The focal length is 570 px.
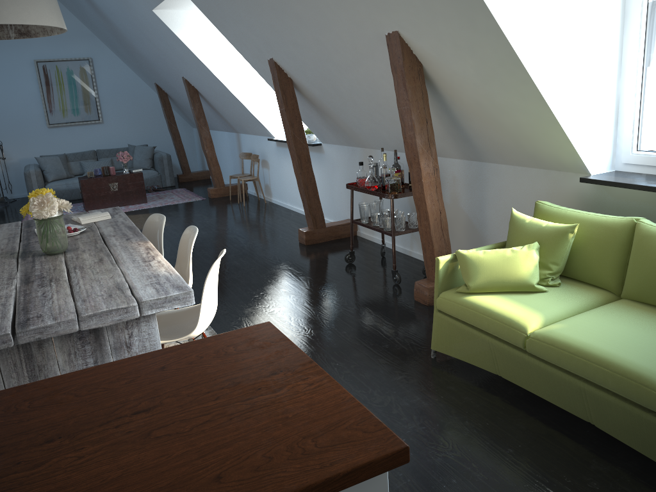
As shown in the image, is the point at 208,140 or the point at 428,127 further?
the point at 208,140

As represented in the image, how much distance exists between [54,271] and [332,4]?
7.95 ft

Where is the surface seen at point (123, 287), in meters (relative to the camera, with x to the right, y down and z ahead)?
(-0.90, 0.18, 2.50)

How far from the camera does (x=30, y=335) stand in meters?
2.14

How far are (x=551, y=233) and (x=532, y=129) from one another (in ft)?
2.41

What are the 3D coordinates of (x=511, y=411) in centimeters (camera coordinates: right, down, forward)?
(88, 80, 274)

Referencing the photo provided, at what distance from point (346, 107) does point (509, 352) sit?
3032 mm

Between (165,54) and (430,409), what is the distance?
22.7 ft

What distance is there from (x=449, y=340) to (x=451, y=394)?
0.35 m

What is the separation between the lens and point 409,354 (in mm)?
3384

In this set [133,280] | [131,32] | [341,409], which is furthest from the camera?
[131,32]

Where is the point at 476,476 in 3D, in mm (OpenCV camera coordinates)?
(606, 937, 2313)

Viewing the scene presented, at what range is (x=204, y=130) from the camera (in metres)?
8.74

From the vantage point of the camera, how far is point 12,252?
3.26m

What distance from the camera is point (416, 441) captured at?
2.56 metres

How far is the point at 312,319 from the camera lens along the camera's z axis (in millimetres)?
4004

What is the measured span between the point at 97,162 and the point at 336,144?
19.4ft

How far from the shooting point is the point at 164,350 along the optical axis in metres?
1.53

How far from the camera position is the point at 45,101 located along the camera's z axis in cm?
1039

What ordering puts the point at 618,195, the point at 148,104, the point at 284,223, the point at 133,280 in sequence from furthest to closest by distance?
1. the point at 148,104
2. the point at 284,223
3. the point at 618,195
4. the point at 133,280

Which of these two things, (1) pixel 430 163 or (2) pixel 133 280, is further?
(1) pixel 430 163

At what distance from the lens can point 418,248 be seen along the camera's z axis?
5.15m

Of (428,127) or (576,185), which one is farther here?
(428,127)
